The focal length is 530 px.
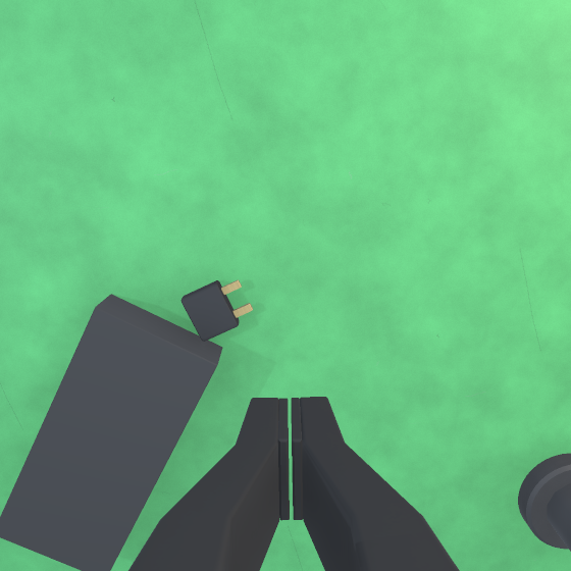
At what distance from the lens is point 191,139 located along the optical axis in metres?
0.422

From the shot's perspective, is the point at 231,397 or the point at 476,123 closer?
the point at 476,123

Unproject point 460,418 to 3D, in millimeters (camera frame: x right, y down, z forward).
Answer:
(159, 121, 483)

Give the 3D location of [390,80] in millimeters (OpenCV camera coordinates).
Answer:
(81, -160, 414)

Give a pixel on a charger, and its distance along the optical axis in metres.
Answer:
(213, 309), 0.438 metres

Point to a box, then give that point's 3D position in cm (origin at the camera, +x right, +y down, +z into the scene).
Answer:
(107,435), at (-14.6, 12.3, 43.6)

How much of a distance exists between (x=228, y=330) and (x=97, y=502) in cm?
18.2

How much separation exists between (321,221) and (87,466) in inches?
11.09

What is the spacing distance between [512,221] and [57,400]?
15.74 inches

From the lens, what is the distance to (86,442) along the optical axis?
0.437 m

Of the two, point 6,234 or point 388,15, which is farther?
point 6,234

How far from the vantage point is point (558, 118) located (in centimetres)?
42.2

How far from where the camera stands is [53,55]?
406 mm

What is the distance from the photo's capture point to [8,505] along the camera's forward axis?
1.474 ft

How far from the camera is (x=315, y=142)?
42.4cm

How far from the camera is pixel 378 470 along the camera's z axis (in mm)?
494

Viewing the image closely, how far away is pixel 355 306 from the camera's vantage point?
1.498 ft

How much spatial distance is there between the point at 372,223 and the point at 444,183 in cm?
6.6

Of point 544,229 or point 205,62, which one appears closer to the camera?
point 205,62
